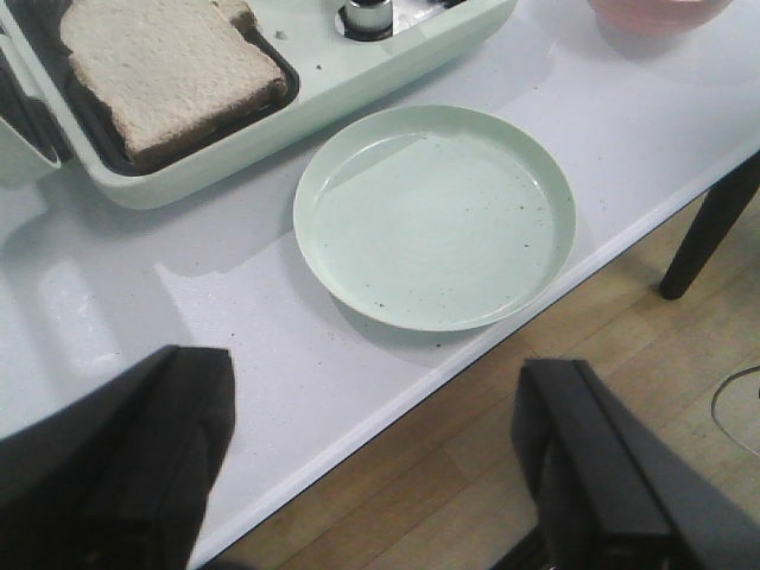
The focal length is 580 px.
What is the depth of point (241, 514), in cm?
30.7
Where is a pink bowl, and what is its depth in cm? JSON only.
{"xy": [658, 20], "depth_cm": 45.1}
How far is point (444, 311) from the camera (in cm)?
35.7
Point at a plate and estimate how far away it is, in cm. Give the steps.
Location: (434, 213)
Edge pixels: (293, 218), (574, 218)
Span in the image = 574 - 293 = 281 px
Physical span ≈ 18.2 cm
Depth = focal length · physical span / span in the image = 580 · 18.2 / 281 = 37.6 cm
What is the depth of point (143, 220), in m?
0.409
